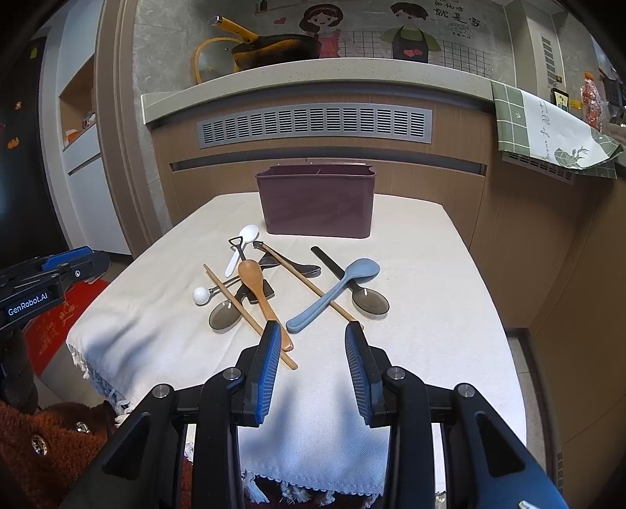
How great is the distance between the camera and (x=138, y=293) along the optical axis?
295 millimetres

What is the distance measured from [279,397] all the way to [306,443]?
0.05m

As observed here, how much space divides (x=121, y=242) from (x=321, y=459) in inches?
63.97

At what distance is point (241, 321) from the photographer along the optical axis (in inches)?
9.82

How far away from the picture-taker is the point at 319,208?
0.37 m

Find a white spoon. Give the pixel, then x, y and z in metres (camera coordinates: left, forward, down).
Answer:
(243,245), at (0.111, 0.380, -0.033)

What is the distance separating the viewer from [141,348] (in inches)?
8.39

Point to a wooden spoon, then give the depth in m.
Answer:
(258, 290), 0.276 m

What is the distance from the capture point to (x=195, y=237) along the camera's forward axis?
43.0 cm

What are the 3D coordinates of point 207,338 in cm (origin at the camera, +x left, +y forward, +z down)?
(11.0, 23.2, 7.7)

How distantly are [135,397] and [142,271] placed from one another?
0.809 ft

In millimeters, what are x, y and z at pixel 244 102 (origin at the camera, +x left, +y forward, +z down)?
(166, 479, -401)

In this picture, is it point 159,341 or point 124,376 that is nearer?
point 124,376

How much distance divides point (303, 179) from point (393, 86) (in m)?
0.32

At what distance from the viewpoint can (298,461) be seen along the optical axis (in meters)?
0.13

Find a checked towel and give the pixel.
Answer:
[548,129]

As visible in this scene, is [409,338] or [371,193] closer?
[409,338]

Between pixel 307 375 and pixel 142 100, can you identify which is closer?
pixel 307 375

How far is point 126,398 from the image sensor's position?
0.16 m

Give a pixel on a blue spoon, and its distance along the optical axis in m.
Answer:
(333,296), 0.264 m

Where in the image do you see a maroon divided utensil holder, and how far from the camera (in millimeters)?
[317,204], 362 millimeters

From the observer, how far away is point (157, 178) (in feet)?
2.09
